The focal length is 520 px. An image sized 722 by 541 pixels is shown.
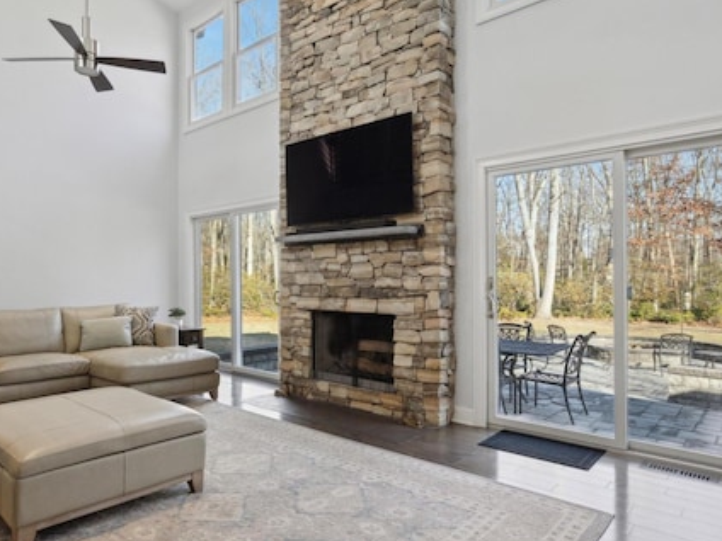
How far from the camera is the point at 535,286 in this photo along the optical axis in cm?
420

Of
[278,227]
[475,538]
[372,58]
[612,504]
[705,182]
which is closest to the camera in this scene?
[475,538]

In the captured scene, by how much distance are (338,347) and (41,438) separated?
3.08 meters

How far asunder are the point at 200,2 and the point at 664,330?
21.3 feet

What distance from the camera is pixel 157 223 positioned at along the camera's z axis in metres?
6.68

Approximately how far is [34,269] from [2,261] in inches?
13.6

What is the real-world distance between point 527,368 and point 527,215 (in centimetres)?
118

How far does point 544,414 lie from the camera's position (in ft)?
13.7

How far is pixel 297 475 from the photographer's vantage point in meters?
3.12

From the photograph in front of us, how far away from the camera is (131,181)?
6.42 m

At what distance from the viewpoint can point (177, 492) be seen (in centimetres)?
278

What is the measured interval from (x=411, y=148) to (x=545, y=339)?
5.94 feet

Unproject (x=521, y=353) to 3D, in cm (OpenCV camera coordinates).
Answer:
(121, 64, 424)

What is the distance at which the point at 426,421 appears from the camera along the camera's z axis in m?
4.29

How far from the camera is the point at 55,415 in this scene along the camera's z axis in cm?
253

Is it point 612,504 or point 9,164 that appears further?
point 9,164

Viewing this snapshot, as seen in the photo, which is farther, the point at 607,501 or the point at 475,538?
the point at 607,501

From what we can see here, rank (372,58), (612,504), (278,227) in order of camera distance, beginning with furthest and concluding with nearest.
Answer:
(278,227), (372,58), (612,504)

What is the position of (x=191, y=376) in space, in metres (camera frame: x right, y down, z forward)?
(-1.62, 1.01, 4.78)

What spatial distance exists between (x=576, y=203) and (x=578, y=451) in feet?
5.71

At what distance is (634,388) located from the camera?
3.82m

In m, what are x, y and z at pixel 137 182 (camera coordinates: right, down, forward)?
(-2.93, -1.15, 6.47)

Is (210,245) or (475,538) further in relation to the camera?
(210,245)
